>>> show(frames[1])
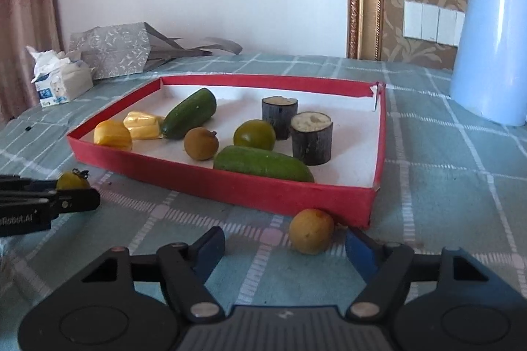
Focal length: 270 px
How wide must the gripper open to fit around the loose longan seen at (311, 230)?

About 26 mm across.

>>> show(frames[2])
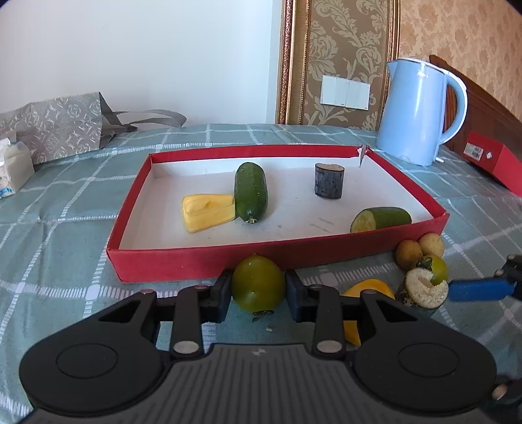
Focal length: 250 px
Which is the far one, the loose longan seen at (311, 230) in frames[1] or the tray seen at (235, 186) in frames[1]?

the tray

